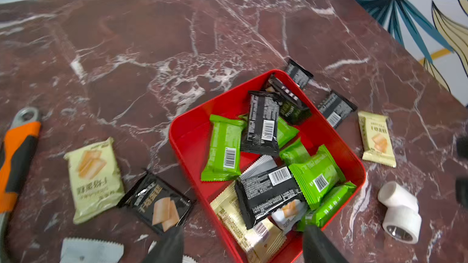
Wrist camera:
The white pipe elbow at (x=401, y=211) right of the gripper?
Yes.
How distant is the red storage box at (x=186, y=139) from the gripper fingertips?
My estimate: 8 in.
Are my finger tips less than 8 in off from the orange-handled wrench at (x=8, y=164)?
No.
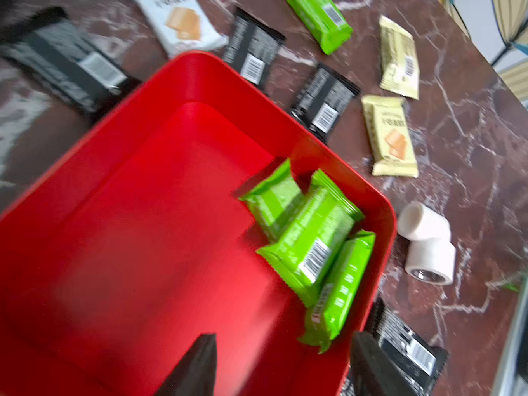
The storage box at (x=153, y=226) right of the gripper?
No.
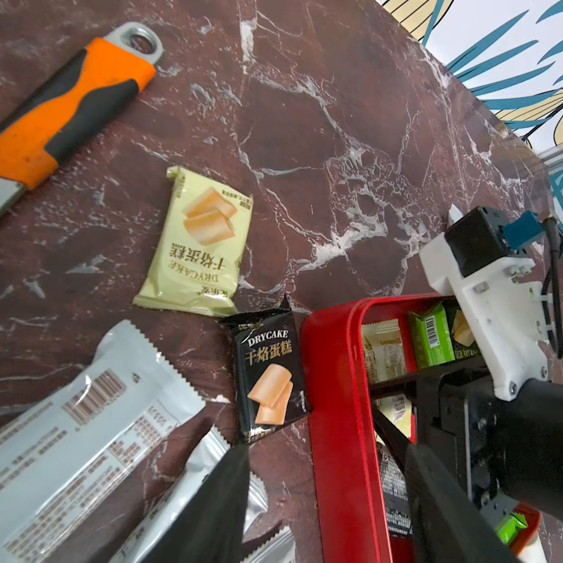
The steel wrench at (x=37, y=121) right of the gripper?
No.
